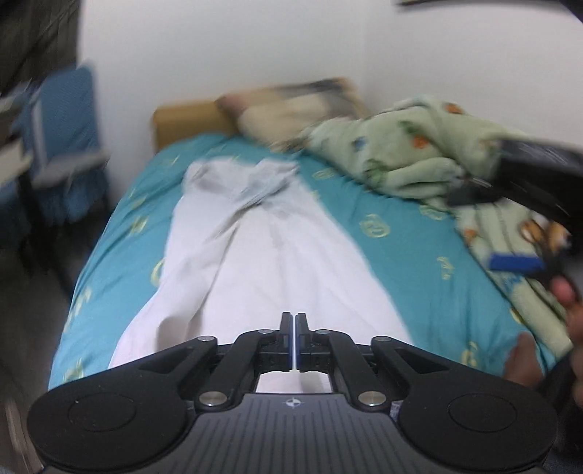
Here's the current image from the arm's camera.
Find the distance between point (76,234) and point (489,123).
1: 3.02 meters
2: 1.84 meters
2
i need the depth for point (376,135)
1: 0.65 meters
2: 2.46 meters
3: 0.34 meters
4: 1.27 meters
1
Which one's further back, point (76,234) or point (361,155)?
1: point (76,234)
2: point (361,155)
1
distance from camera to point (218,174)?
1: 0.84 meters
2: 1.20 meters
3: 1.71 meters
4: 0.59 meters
4
